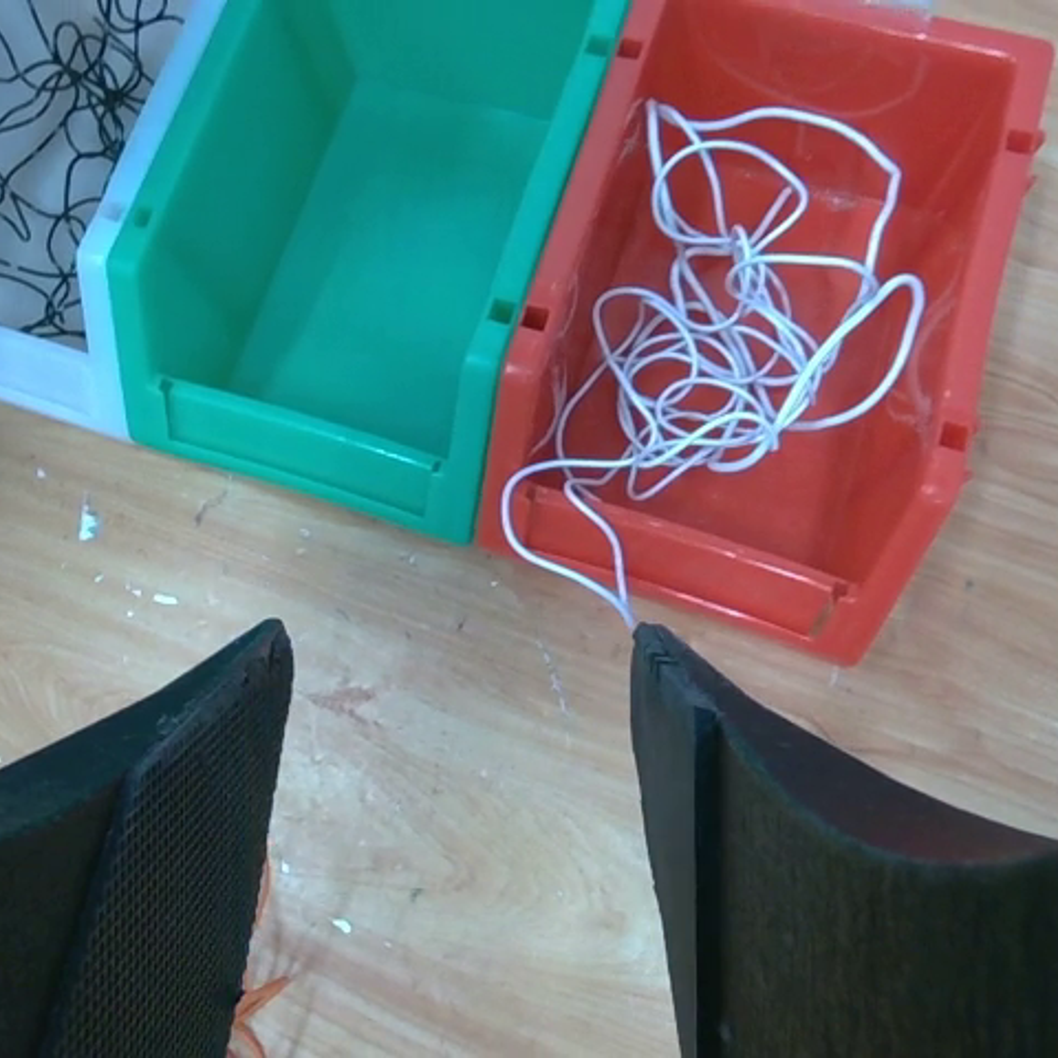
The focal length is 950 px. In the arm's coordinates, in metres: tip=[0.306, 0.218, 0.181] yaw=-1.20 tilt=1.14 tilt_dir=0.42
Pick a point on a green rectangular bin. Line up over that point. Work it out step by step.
Green rectangular bin: pixel (349, 192)
Spot straight below the gripper: (529, 719)
Error right in the picture ≈ -0.068 m
Error up in the picture ≈ 0.195 m
Picture right, in the arm's axes = (cos(yaw), sin(yaw)) = (cos(-1.20), sin(-1.20)) = (0.362, -0.932)
Picture up, in the arm's axes = (-sin(yaw), cos(yaw)) = (0.932, 0.362)
Move = error right * picture right + error up * picture up = -0.068 * (0.362, -0.932) + 0.195 * (0.932, 0.362) = (0.157, 0.134) m
Target = tip + move = (0.306, 0.218) + (0.157, 0.134) = (0.463, 0.352) m
Distance to move = sqrt(0.157^2 + 0.134^2) = 0.206 m
Lined up before moving (within 0.02 m)? 0.206 >= 0.02, so no
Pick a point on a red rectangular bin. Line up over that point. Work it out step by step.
Red rectangular bin: pixel (746, 552)
Spot straight below the gripper: (529, 719)
Error right in the picture ≈ 0.065 m
Error up in the picture ≈ 0.043 m
Picture right, in the arm's axes = (cos(yaw), sin(yaw)) = (cos(-1.20), sin(-1.20)) = (0.362, -0.932)
Picture up, in the arm's axes = (-sin(yaw), cos(yaw)) = (0.932, 0.362)
Move = error right * picture right + error up * picture up = 0.065 * (0.362, -0.932) + 0.043 * (0.932, 0.362) = (0.064, -0.045) m
Target = tip + move = (0.306, 0.218) + (0.064, -0.045) = (0.370, 0.173) m
Distance to move = sqrt(0.064^2 + (-0.045)^2) = 0.078 m
Lined up before moving (within 0.02 m)? 0.078 >= 0.02, so no
